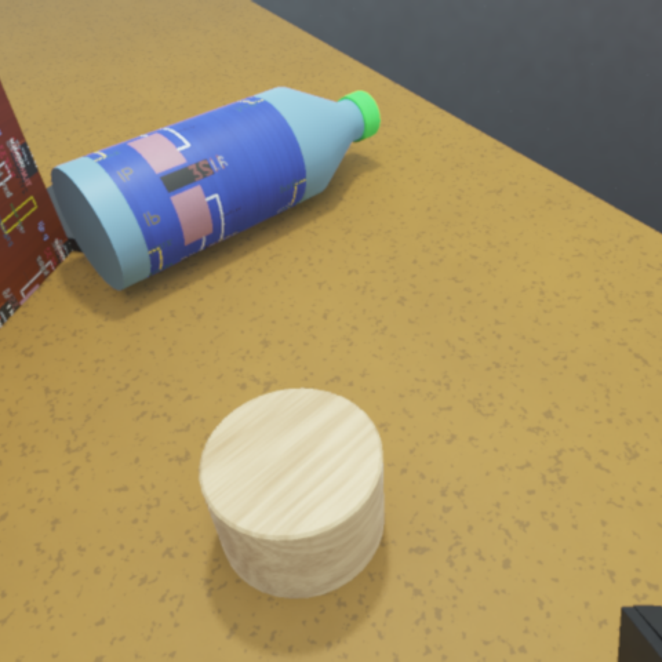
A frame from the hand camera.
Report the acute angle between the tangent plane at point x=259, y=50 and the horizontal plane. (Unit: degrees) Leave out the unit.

0

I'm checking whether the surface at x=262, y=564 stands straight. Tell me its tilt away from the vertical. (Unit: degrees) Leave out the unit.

0

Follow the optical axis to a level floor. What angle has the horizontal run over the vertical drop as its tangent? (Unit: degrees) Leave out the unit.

49

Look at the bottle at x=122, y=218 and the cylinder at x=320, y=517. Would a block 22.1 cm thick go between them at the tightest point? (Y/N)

N

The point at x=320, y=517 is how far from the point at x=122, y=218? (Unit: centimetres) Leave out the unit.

18.3

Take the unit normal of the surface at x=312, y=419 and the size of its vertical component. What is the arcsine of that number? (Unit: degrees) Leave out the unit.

90

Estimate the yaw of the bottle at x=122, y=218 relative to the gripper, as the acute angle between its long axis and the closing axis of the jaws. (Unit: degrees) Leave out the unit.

43

